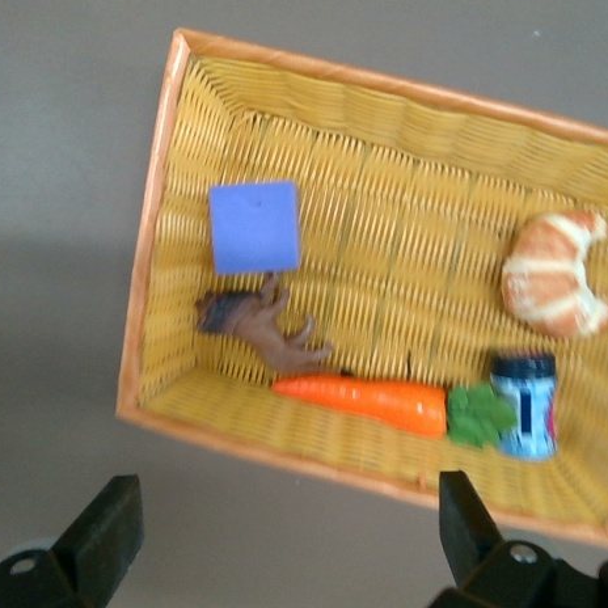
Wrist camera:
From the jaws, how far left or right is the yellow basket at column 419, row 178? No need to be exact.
9 centimetres to the right
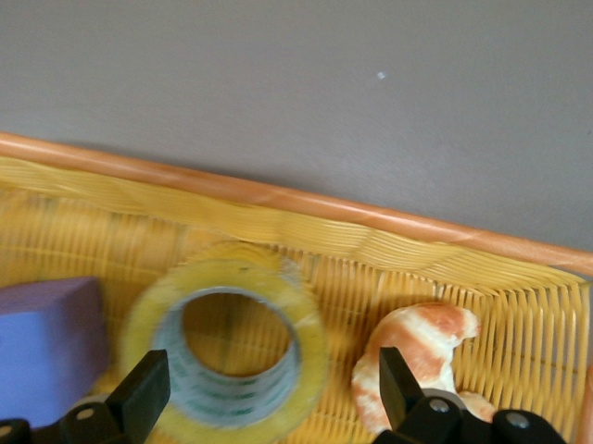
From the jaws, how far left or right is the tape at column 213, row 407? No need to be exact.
4 centimetres to the left
